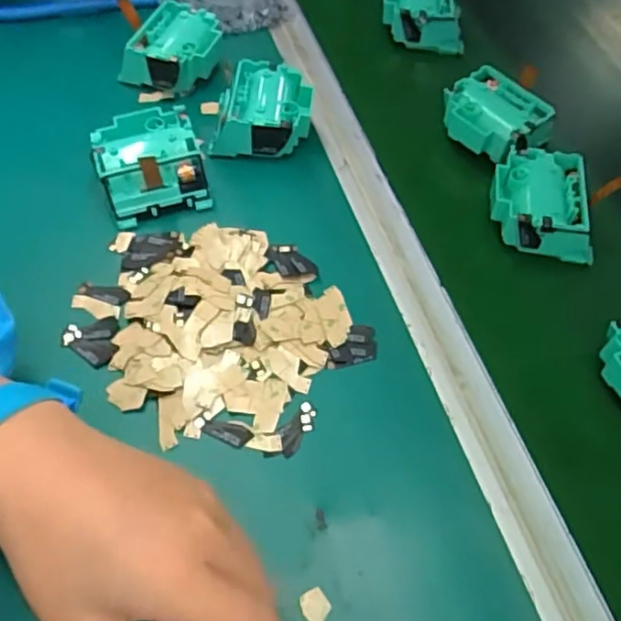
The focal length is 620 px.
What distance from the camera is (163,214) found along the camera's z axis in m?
0.465

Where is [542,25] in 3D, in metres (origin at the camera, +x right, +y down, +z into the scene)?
(0.274, -0.337, 0.733)

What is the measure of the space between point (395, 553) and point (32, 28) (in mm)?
579

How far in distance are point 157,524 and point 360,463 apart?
0.512 ft

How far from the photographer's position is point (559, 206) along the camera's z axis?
453 millimetres

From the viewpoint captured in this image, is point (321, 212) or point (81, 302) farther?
point (321, 212)

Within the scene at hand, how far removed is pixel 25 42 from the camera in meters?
0.607

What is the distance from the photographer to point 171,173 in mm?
455

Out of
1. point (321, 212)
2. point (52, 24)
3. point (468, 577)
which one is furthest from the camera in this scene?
point (52, 24)

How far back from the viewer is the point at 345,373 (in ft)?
1.327

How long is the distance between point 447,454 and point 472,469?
1.7 centimetres

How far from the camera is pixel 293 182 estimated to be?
498 millimetres

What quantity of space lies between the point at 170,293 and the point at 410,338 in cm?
16.5

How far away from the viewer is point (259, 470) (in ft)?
1.215

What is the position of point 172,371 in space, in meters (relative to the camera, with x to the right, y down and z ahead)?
(-0.087, 0.038, 0.391)

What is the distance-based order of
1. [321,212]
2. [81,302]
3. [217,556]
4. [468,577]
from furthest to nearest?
[321,212] → [81,302] → [468,577] → [217,556]

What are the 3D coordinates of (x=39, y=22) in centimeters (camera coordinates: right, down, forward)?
(-26.2, -27.9, 60.0)

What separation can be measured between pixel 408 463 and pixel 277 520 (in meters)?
0.086

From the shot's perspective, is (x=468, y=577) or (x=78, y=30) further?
(x=78, y=30)

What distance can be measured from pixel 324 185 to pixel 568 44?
16.94 inches

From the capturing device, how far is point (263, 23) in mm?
602

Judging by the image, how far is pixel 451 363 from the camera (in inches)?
16.32

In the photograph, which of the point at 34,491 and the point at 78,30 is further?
the point at 78,30
